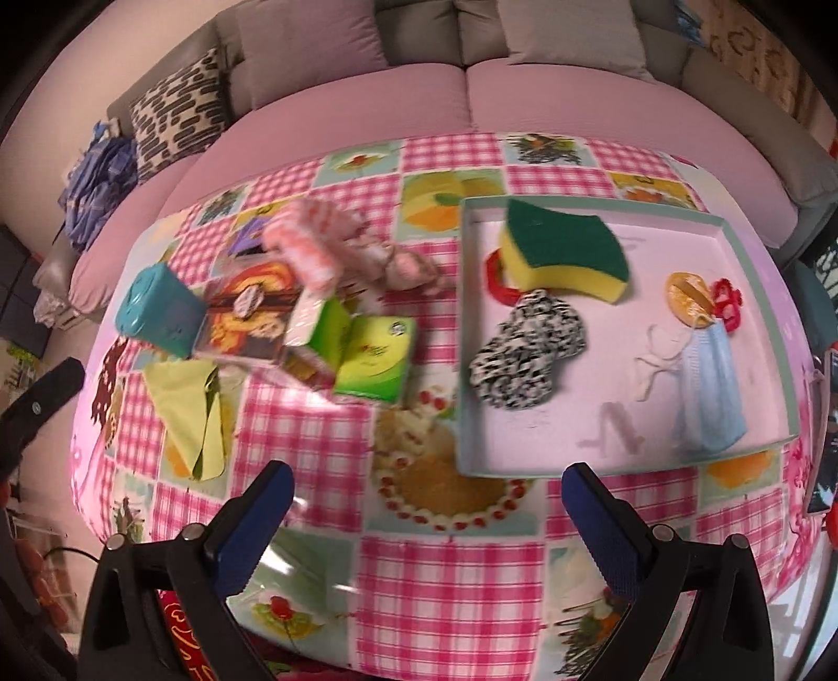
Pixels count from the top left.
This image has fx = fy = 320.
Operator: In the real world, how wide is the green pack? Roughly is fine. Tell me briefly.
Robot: Close to 0.05 m.
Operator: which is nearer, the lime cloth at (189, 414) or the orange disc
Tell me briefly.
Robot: The closer one is the orange disc.
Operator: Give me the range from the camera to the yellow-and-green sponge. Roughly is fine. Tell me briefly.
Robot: It's about 0.20 m away.
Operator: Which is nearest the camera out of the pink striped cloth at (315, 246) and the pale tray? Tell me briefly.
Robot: It's the pink striped cloth.
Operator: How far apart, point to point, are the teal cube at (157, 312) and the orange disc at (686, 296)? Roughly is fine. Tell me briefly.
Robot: Around 0.48 m, point to point.
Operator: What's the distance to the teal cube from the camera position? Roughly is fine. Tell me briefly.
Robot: Its depth is about 0.23 m.
